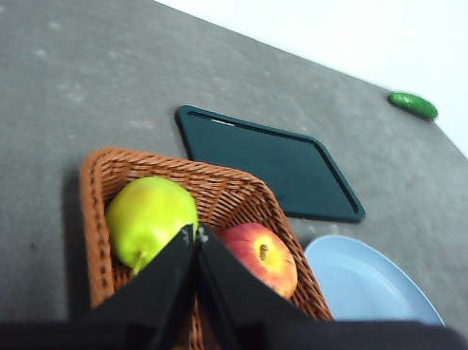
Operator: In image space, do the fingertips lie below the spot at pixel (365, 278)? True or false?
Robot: False.
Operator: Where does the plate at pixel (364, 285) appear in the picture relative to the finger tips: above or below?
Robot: Below.
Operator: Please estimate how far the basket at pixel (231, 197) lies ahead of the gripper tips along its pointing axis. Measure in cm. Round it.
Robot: ~27 cm.
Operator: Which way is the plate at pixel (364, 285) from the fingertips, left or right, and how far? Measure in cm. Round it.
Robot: Right 19 cm.
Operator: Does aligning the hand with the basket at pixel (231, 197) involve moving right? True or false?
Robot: True.
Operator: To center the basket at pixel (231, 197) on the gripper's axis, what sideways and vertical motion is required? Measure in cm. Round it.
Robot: Right 4 cm, down 12 cm.
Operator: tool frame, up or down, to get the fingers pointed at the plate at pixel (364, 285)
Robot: Down.
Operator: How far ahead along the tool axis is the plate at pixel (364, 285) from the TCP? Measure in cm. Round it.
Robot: ~29 cm.
